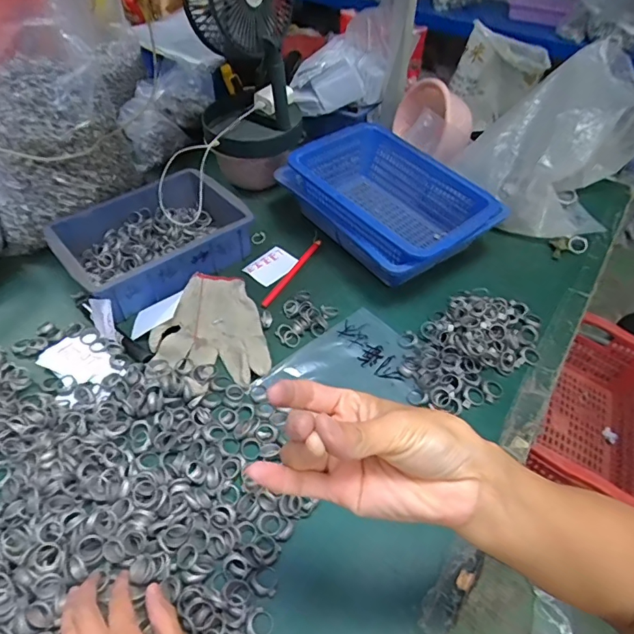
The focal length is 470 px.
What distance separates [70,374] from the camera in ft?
1.867

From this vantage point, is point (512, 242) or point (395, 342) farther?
point (512, 242)

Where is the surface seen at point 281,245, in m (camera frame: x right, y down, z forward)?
(-0.057, -0.113, 0.748)

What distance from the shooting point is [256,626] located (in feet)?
1.279

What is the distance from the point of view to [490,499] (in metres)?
0.256

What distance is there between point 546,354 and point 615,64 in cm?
53.0

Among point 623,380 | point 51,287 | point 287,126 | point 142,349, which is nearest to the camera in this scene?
point 142,349

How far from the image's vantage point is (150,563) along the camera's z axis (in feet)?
1.359

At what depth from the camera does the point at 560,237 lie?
0.740 meters

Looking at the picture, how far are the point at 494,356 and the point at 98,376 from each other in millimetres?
475

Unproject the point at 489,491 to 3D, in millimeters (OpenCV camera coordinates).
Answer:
(93, 94, 255)

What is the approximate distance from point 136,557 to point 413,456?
30.6 cm

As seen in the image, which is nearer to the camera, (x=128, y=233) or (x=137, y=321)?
(x=137, y=321)

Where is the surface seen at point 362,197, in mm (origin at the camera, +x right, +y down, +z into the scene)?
(76, -199, 791)

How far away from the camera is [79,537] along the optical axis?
0.421 meters

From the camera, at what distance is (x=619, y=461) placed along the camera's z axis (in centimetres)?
100.6

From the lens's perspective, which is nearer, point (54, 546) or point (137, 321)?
point (54, 546)

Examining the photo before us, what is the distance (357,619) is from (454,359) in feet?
0.949

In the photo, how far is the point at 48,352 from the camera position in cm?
59.5

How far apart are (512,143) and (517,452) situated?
524 millimetres

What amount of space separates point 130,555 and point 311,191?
1.655 ft

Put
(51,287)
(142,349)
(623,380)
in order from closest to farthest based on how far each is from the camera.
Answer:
(142,349), (51,287), (623,380)

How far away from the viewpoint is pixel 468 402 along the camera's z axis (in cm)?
53.6
